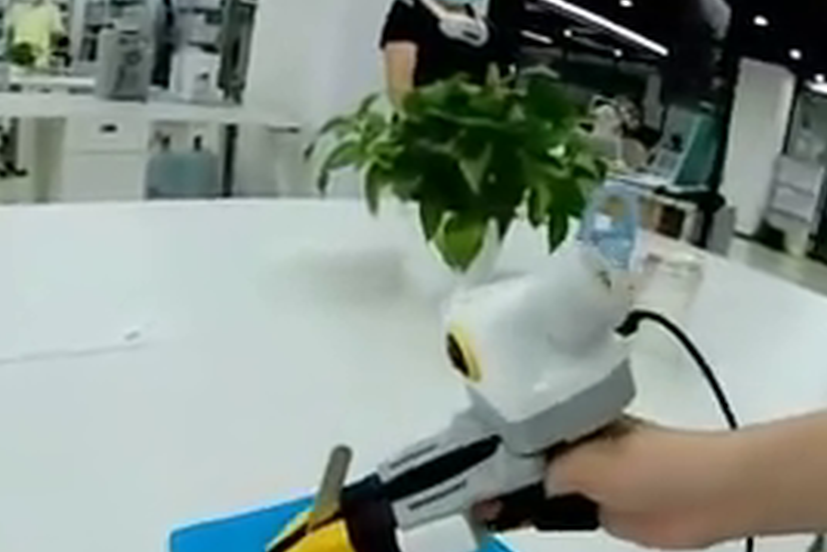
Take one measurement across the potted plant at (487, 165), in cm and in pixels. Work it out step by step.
True size: about 33.4 cm
Endpoints: (364, 197), (595, 139)
Apparent size = sqrt((595 - 364)^2 + (197 - 139)^2) = 238 px
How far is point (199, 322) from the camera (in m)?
0.70
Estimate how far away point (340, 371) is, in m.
0.65
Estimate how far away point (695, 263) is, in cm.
77.4
